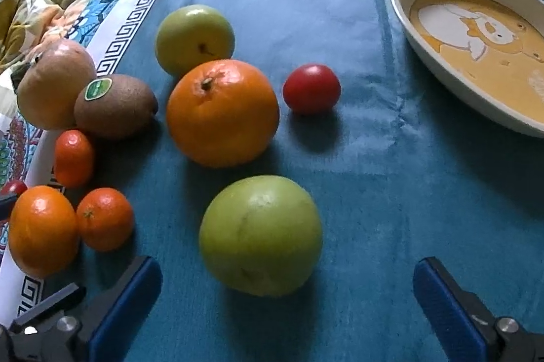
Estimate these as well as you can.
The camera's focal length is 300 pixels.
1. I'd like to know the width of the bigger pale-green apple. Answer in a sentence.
The estimated width of the bigger pale-green apple is 5.0 cm.
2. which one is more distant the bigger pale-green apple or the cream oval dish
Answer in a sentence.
In terms of distance to the camera, between the bigger pale-green apple and the cream oval dish the larger belongs to the cream oval dish.
